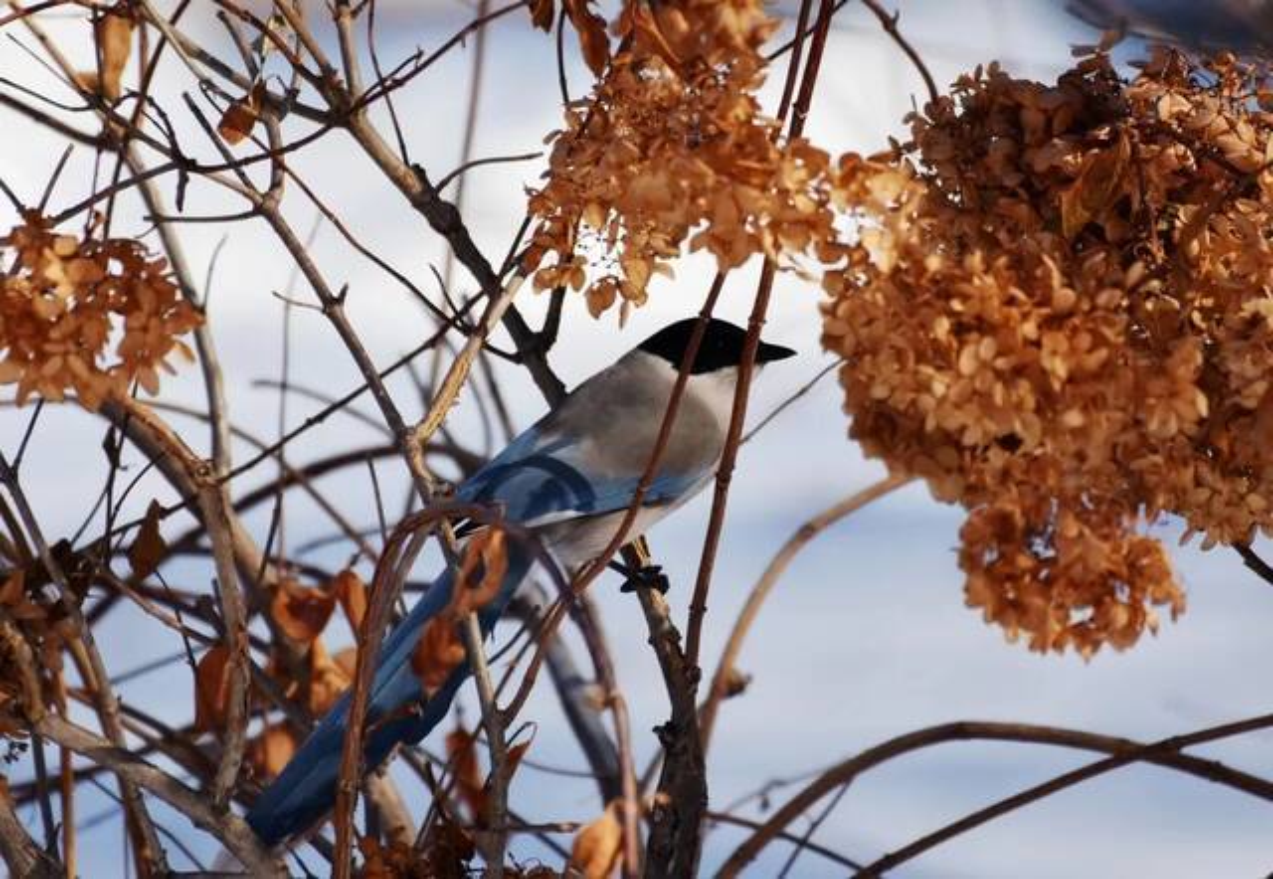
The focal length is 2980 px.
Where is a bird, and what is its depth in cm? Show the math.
Position in the image: (561, 518)
Edge pixels: (255, 832), (736, 327)
Size in pixels = √((736 - 255)² + (832 - 327)²) = 697 px
True size ≈ 27.6 cm
Depth = focal length × true size / size in pixels = 2980 × 27.6 / 697 = 118.0 cm
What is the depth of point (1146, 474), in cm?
79.2
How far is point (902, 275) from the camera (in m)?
0.787
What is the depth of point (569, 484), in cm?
114.8
